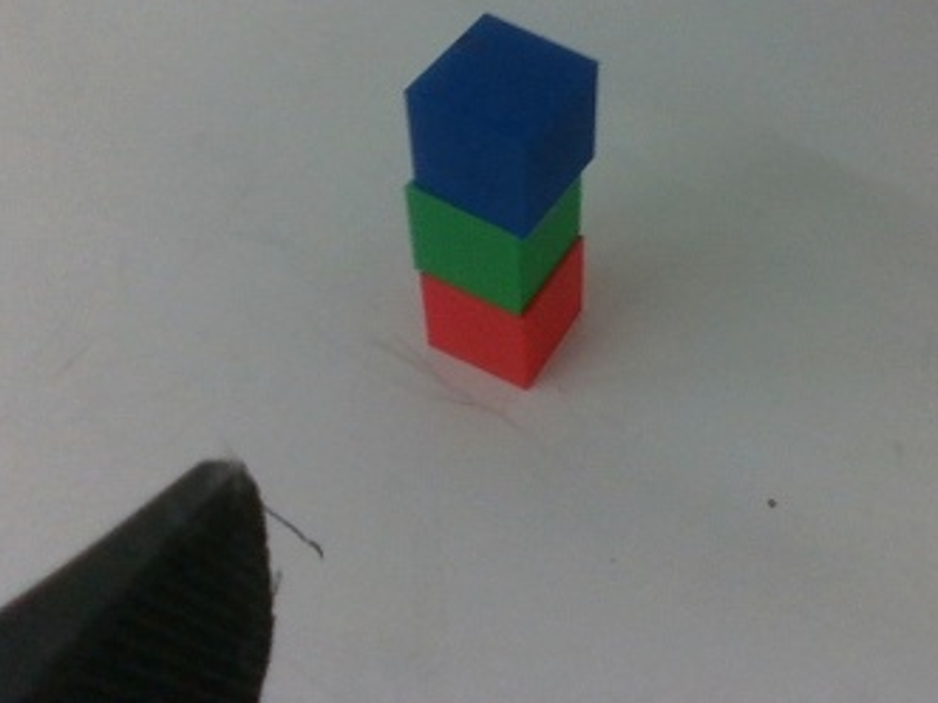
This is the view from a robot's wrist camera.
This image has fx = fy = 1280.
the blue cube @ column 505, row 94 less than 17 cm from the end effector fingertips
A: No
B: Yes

A

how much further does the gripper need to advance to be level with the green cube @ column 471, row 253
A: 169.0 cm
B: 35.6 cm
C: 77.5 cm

B

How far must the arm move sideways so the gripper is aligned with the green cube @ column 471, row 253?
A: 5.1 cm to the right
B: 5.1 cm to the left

B

